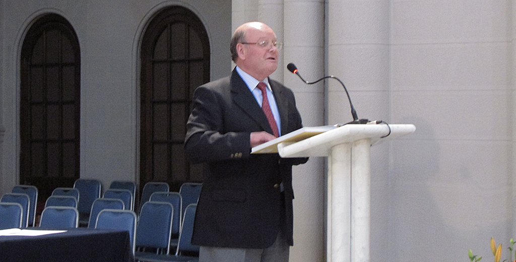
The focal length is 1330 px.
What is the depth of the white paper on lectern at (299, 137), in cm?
388.8
